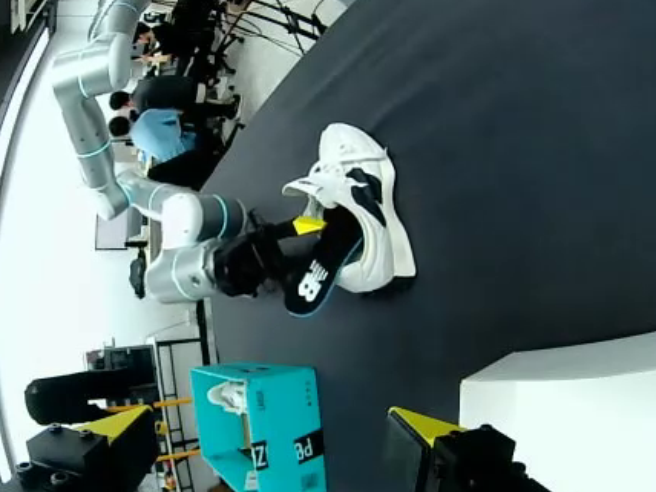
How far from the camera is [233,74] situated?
3071mm

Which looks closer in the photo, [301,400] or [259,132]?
[301,400]

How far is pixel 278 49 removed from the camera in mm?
2333

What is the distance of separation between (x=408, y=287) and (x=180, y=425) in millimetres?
3418

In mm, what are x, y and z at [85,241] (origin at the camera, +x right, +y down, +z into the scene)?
(-2515, -135, 2709)

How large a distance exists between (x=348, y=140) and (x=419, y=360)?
34.1cm

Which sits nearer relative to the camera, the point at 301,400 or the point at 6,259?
the point at 301,400

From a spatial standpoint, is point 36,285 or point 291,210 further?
point 36,285

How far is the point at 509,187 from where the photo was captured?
1.115ft

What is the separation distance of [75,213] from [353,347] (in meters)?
3.533

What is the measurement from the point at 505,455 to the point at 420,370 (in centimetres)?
39.5

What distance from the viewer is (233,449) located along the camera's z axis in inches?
31.70

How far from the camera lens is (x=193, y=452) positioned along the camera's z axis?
2222 mm

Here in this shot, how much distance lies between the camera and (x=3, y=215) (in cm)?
215.2

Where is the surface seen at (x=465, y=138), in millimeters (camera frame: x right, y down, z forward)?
(184, -144, 386)

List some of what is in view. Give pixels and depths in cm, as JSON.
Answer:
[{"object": "shoe", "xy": [374, 209], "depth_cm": 44.4}]

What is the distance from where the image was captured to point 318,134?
62.9cm

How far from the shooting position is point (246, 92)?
2.798 metres
